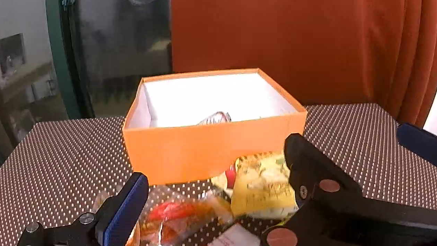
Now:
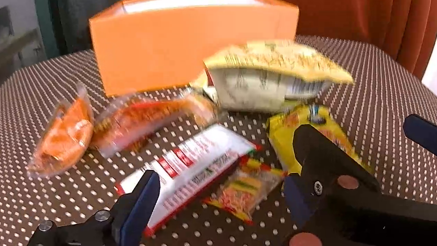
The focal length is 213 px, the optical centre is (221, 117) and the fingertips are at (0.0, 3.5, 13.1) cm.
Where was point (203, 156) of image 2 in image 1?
out of view
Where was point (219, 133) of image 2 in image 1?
[237, 234]
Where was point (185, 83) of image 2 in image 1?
[207, 178]
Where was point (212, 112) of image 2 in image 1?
[232, 214]
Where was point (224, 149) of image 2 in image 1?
out of view
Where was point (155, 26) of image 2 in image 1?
[183, 139]
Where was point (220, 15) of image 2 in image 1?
[240, 130]
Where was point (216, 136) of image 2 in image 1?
[235, 237]
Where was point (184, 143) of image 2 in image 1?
[212, 241]
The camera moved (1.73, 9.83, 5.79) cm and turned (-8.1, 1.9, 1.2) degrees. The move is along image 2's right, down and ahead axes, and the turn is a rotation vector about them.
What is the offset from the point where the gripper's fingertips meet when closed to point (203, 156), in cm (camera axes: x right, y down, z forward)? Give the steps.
Same point in image 1: out of view, so can't triangulate
Depth by eye ≈ 18.5 cm
Right of the camera = (x − centre x) × depth / focal length = (203 − 221) × 18.5 / 213 = -1.6 cm
Down from the camera = (y − centre y) × depth / focal length = (156 − 117) × 18.5 / 213 = 3.4 cm
Offset = (right, down, depth) − fingertips = (-1.6, 3.4, 18.5) − (0.0, 3.5, 13.1) = (-1.6, -0.1, 5.4) cm
Between the fingers? no
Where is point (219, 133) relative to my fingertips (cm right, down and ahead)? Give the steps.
Same point in image 1: (237, 234)
Lens distortion: too large to triangulate
Depth by eye ≈ 20.9 cm
Right of the camera = (x − centre x) × depth / focal length = (219 − 221) × 20.9 / 213 = -0.2 cm
Down from the camera = (y − centre y) × depth / focal length = (133 − 117) × 20.9 / 213 = 1.6 cm
Offset = (right, down, depth) − fingertips = (-0.2, 1.6, 20.9) − (0.0, 3.5, 13.1) = (-0.2, -1.9, 7.8) cm
Between the fingers? no
